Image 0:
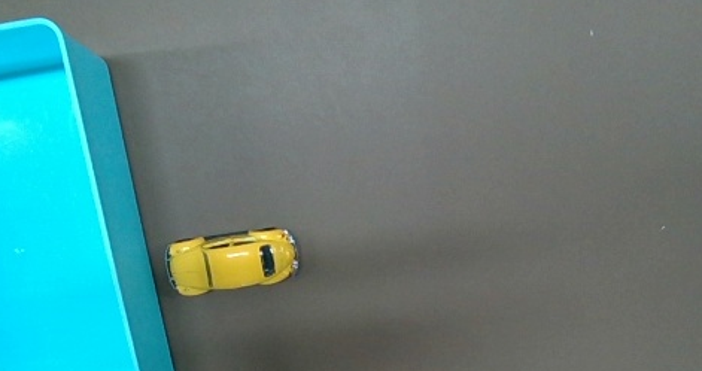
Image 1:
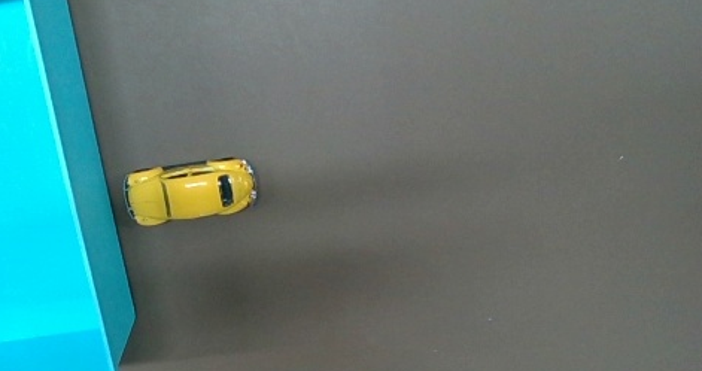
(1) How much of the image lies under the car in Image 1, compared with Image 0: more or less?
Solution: More
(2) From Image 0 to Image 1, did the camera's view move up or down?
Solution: Down
